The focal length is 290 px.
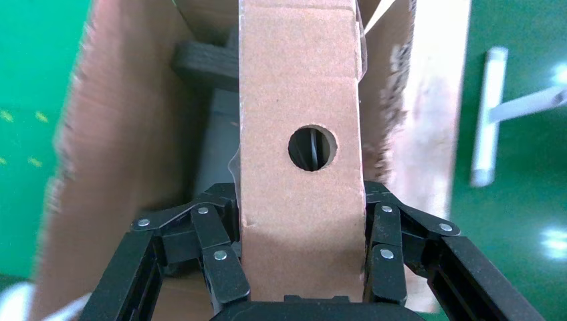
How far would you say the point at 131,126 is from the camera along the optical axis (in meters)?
0.367

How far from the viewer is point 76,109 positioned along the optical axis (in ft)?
0.913

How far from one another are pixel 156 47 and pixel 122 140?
0.136 meters

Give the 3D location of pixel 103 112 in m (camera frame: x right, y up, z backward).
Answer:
(-0.197, 0.056, -0.314)

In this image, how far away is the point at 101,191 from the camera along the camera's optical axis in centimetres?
33.1

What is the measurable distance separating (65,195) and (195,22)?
1.044 feet

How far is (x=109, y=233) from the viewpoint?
357mm

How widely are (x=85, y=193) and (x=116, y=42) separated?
166 mm

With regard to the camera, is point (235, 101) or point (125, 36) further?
point (235, 101)

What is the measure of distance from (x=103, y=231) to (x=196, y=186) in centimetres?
18.7

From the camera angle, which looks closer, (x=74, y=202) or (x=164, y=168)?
(x=74, y=202)

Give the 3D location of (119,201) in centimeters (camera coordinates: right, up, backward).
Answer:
(-21.1, -4.8, -36.8)

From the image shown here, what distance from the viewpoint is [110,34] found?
12.03 inches

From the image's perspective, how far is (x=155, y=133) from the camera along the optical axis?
427 millimetres

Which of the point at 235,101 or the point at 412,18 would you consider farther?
the point at 235,101

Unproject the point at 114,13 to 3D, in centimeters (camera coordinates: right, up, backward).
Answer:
(-18.1, 15.9, -30.5)

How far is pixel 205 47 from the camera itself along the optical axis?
429 mm

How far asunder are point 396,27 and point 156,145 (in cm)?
36.9

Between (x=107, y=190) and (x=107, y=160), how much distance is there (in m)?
0.038

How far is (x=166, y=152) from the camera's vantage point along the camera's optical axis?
465 mm

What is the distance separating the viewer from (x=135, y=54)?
34.9 centimetres
